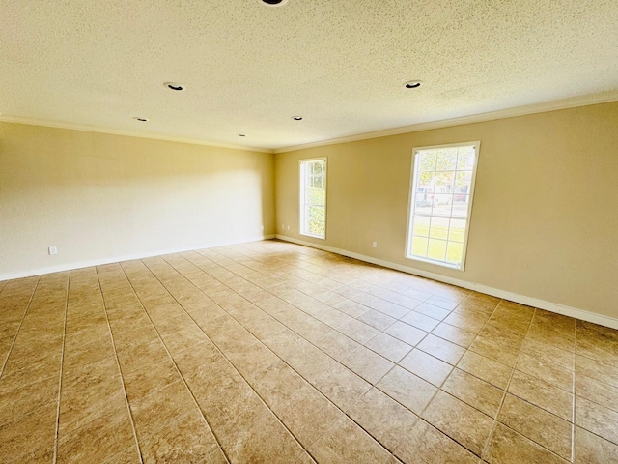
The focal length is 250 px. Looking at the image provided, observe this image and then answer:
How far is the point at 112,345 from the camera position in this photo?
232 centimetres

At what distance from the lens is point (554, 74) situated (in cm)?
217

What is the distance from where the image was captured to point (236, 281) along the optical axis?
3.90 meters

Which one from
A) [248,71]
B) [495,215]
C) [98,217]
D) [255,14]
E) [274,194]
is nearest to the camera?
[255,14]

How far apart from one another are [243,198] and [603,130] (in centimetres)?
612

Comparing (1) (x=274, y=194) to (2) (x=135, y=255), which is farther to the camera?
(1) (x=274, y=194)

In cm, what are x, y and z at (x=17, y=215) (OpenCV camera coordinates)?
(-448, -26, 382)

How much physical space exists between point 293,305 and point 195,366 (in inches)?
51.5

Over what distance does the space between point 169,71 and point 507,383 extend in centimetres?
379

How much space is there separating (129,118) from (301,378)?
4.25 meters

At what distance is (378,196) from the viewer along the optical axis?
15.3ft

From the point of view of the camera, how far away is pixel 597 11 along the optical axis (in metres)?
1.41

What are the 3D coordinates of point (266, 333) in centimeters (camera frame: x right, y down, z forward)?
(-43, 103, 254)

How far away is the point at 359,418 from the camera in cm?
161

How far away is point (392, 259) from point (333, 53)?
11.6ft

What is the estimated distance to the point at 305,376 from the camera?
77.3 inches

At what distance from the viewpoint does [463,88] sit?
8.25 ft

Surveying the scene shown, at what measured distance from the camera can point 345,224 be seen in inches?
211

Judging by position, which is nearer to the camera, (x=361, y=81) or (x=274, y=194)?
(x=361, y=81)

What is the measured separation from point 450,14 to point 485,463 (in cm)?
253

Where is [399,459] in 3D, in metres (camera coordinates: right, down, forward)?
(0.49, 1.25, 1.36)

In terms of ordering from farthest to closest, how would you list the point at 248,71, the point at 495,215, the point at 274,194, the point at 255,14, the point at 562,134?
the point at 274,194
the point at 495,215
the point at 562,134
the point at 248,71
the point at 255,14

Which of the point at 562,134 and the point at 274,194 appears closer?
the point at 562,134
